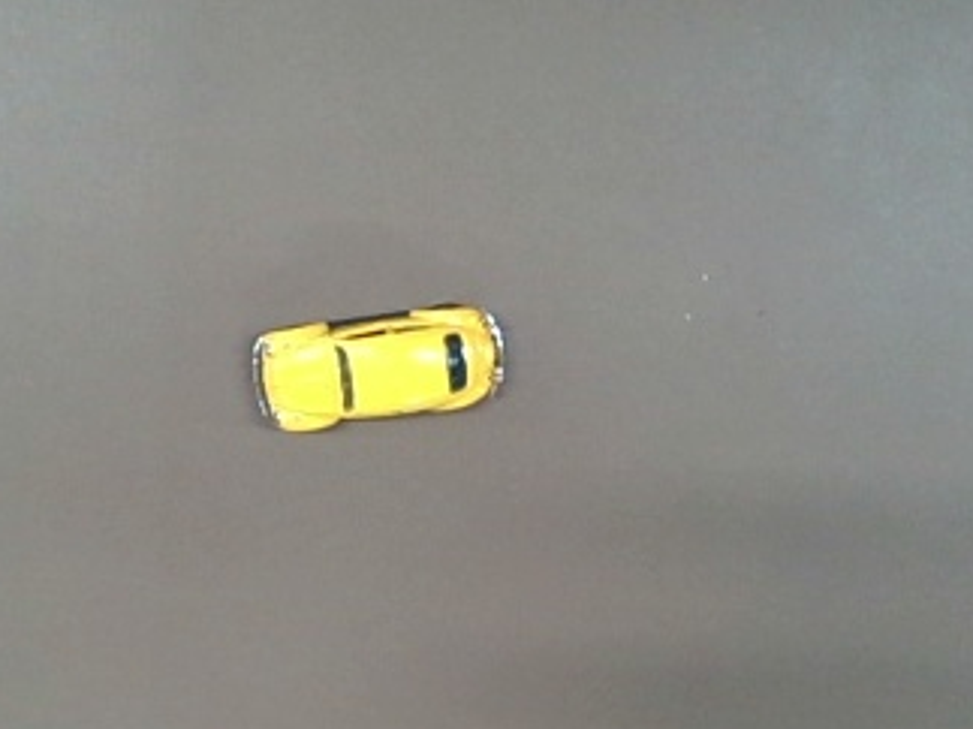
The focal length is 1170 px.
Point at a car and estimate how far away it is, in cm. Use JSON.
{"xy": [381, 369], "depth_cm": 51.4}
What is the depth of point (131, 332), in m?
0.547
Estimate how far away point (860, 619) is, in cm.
57.2
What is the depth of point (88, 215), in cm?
53.5
